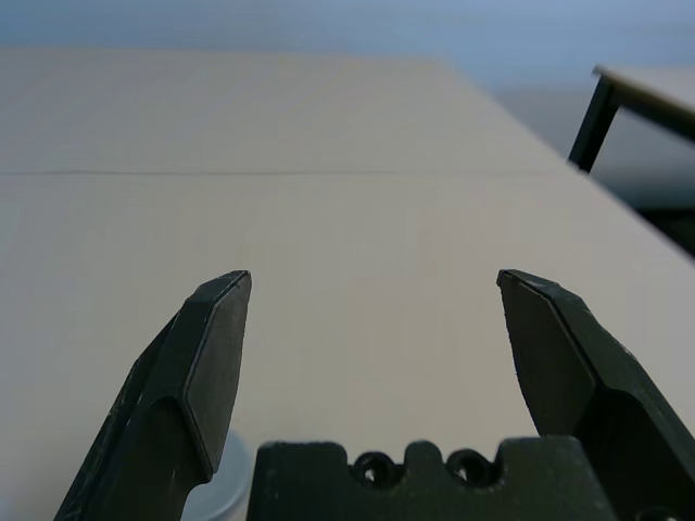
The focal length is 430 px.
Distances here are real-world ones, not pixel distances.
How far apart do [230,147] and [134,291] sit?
0.269 m

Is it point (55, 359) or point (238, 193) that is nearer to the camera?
point (55, 359)

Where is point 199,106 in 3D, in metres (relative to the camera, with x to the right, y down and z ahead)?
(-0.210, -0.225, 0.630)

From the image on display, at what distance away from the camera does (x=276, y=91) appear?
2.327 ft

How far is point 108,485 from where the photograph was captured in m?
0.062

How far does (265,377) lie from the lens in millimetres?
248

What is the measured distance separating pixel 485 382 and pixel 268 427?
129mm

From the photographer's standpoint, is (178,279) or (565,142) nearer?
(178,279)

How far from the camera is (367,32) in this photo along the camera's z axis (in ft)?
3.508

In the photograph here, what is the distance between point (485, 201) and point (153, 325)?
0.330 metres

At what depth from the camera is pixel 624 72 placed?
1.103 meters

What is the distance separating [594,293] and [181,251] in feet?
1.068

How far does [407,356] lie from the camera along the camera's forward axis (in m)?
0.268

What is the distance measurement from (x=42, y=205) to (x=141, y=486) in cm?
41.0

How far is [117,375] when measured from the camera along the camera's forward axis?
9.58 inches

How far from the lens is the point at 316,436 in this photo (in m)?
0.221

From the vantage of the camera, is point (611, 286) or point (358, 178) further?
point (358, 178)

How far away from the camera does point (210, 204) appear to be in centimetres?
40.4

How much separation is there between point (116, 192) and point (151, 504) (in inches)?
15.94

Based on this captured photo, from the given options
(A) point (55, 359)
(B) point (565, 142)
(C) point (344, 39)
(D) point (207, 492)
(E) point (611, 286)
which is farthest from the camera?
(B) point (565, 142)

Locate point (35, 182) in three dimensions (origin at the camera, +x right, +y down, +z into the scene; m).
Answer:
(-0.305, -0.076, 0.423)

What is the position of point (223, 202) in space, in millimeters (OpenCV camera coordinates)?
(-113, -54, 409)

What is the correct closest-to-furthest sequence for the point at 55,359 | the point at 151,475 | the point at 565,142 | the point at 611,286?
the point at 151,475 → the point at 55,359 → the point at 611,286 → the point at 565,142
